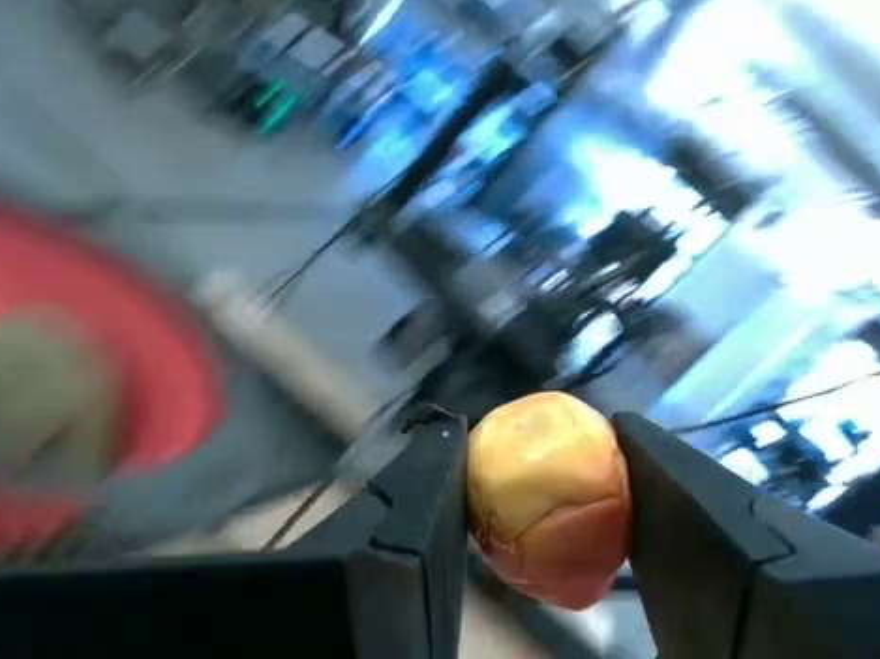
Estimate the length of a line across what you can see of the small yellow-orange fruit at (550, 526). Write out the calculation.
True span ≈ 3.2 cm
Endpoints: (550, 393), (550, 603)
Apparent span = 603 − 393 = 210 px
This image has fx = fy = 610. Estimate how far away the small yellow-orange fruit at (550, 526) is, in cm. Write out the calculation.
Distance = focal length × true span / apparent span = 610 × 3.2 / 210 = 9.3 cm
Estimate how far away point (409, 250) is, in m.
1.179
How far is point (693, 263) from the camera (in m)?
4.088
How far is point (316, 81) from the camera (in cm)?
439.8
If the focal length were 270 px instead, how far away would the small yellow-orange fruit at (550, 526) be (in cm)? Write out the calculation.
Distance = focal length × true span / apparent span = 270 × 3.2 / 210 = 4.1 cm
